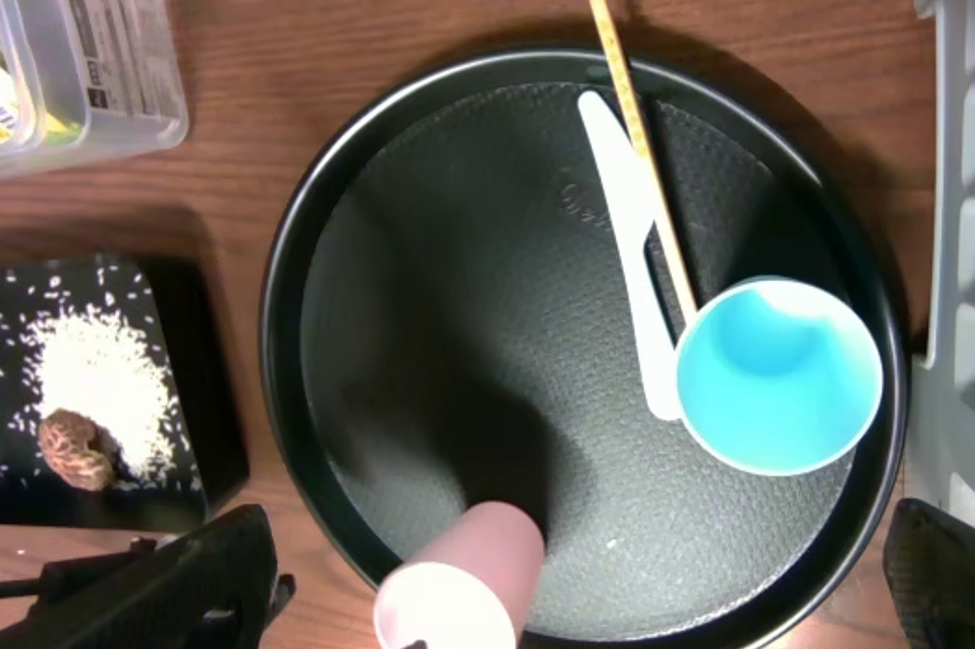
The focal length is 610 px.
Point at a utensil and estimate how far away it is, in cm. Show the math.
Location: (624, 175)
Edge pixels: (602, 99), (676, 418)
Apparent span = sqrt((676 - 602)**2 + (418 - 99)**2) = 327 px
Actual span ~ 16.8 cm
Depth = focal length * actual span / apparent span = 610 * 16.8 / 327 = 31.3 cm
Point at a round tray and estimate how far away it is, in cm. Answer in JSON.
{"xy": [449, 363], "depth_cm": 35.7}
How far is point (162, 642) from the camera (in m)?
0.068
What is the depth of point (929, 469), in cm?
27.8
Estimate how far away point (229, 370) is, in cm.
40.3
